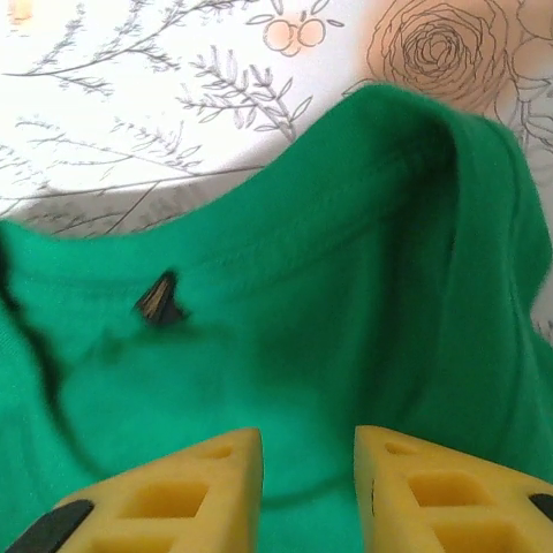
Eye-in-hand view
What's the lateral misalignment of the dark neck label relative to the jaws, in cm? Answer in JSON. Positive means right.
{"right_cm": -4.4}
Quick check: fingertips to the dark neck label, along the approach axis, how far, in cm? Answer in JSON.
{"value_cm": 4.9}
